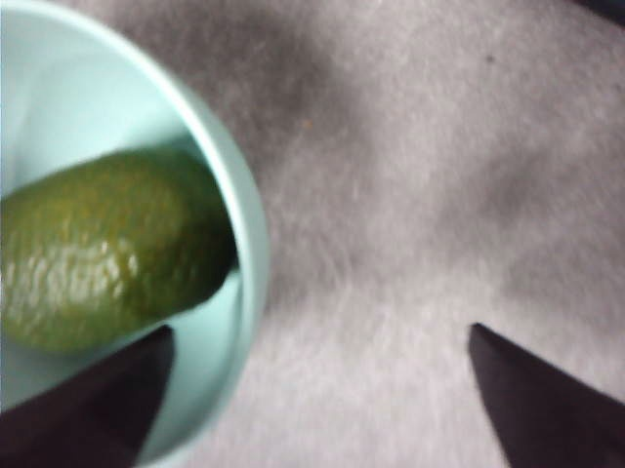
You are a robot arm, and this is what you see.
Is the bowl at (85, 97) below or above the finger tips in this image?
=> The bowl at (85, 97) appears above the finger tips in the image.
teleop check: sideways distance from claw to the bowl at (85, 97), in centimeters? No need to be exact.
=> 7 centimeters left to line up with the bowl at (85, 97).
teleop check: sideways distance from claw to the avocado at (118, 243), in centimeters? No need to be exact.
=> 5 centimeters left to line up with the avocado at (118, 243).
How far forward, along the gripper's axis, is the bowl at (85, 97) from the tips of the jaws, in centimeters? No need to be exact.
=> 3 centimeters forward.
